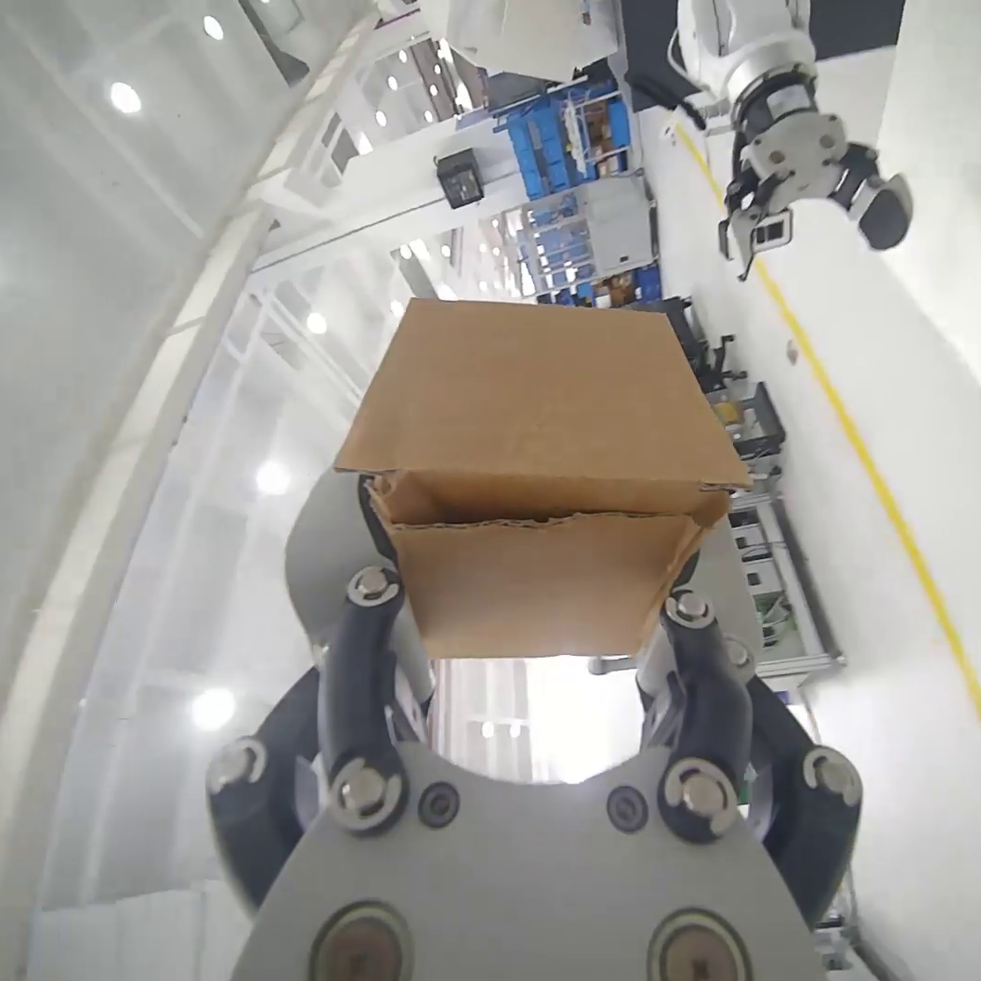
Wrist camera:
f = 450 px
The real width of the carton at (538, 438) is roughly 7.7 cm.
The estimated depth of the carton at (538, 438) from the camera is 9.4 cm.
